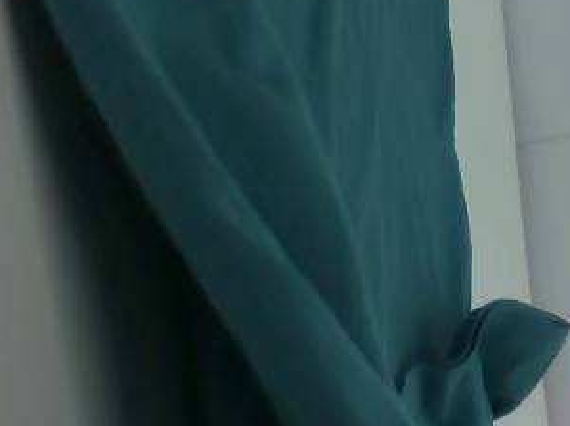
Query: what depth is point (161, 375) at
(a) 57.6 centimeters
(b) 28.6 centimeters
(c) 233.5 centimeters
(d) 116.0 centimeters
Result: b
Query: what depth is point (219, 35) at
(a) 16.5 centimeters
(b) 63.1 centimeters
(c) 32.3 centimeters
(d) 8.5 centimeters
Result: c
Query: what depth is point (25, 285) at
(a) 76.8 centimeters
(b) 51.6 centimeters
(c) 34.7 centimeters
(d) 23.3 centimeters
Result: d
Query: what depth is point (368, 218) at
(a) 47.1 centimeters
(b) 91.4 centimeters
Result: a
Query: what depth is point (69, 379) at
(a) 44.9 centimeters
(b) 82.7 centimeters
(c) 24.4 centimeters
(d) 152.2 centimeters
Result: c
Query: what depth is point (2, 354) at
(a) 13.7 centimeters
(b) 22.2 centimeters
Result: b
